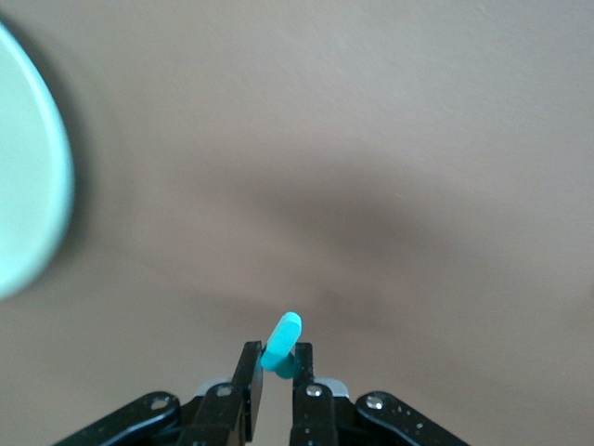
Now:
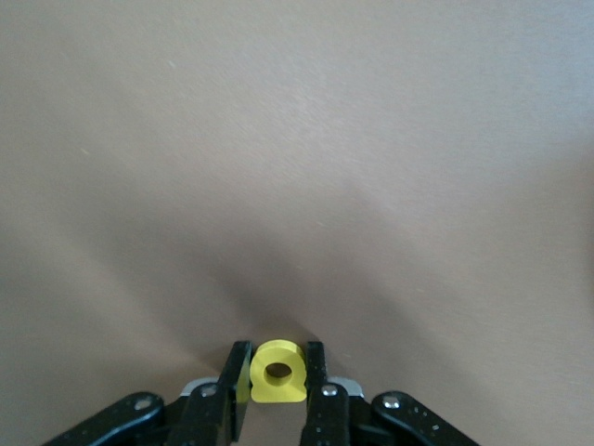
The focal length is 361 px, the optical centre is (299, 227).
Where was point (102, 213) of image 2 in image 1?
[420, 230]
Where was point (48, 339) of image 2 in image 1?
[403, 327]
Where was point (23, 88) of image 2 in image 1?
[340, 163]
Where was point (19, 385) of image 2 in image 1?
[391, 361]
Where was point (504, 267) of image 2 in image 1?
out of view
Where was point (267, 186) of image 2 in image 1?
[548, 167]
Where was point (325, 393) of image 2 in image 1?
on the gripper
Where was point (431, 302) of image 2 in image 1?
out of view
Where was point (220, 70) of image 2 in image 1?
[486, 93]
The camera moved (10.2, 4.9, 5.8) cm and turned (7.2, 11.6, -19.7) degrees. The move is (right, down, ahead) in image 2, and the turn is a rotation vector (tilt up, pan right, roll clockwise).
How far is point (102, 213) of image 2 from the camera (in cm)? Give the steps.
Match in image 1: (420, 230)
Lens distortion: small
Without the rotation = (420, 230) rotated by (-7.2, -11.6, 19.7) degrees = (330, 301)
Disparity in x = 330 − 102 = 228 px
Pixels from centre = 330 − 299 = 31 px
Depth = (focal length × move right − pixels from centre × move ahead) / disparity = (361 × 10.2 − 31 × 5.8) / 228 = (3682.2 − 179.8) / 228 = 3502.4 / 228 = 15.4 cm
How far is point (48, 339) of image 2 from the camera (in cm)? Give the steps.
Match in image 1: (403, 327)
Lens distortion: small
Without the rotation = (403, 327) rotated by (-7.2, -11.6, 19.7) degrees = (284, 392)
Disparity in x = 284 − 48 = 236 px
Pixels from centre = 284 − 299 = -15 px
Depth = (focal length × move right − pixels from centre × move ahead) / disparity = (361 × 10.2 − (-15) × 5.8) / 236 = (3682.2 − (-87)) / 236 = 3769.2 / 236 = 16.0 cm
